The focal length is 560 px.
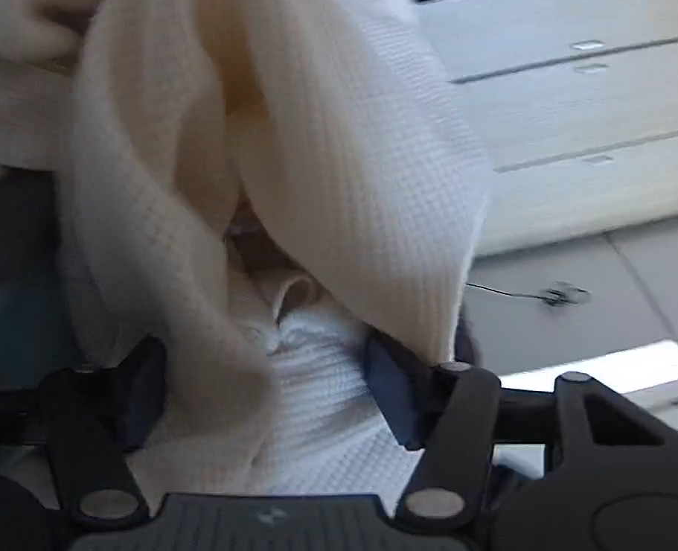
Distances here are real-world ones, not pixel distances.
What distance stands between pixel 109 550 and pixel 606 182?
2.087 meters

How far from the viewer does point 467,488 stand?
69mm

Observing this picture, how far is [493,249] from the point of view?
2.067m

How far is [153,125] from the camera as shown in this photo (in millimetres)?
113

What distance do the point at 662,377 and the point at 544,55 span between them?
1.066m

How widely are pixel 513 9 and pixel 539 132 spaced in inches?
16.91

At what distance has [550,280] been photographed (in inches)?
73.65

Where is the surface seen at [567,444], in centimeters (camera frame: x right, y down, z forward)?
(3.5, 2.6, 7.7)

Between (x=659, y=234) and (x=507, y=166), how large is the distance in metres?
0.693

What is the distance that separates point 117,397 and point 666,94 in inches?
79.39

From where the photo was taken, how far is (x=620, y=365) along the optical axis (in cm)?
148.8

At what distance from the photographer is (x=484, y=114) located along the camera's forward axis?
1725 mm

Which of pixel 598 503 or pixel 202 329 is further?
pixel 202 329

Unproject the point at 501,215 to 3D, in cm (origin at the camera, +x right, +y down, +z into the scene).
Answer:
(59.7, -20.8, 197.0)

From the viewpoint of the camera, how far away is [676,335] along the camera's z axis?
1.449m

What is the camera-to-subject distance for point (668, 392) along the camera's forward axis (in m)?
2.555

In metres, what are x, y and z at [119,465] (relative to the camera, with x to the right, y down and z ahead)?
(-0.029, 0.027, 0.070)

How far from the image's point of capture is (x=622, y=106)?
1658 millimetres

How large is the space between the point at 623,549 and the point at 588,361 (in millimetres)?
1621
